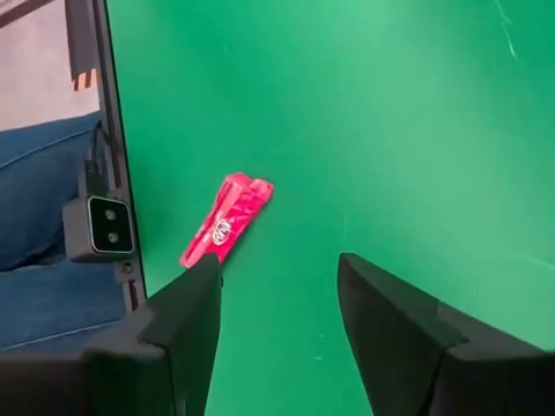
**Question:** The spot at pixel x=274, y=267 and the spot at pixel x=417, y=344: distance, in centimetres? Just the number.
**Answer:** 20.8

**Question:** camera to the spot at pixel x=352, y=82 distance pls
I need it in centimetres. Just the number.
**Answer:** 27.6

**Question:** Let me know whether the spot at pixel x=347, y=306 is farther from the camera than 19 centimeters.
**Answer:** Nope.

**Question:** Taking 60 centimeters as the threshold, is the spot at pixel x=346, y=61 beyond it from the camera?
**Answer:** Nope.

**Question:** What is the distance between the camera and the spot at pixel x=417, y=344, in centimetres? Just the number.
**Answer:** 6.5

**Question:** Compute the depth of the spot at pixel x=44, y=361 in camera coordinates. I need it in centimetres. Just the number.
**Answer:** 3.3

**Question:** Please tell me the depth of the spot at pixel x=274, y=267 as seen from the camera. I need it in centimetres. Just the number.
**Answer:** 27.1

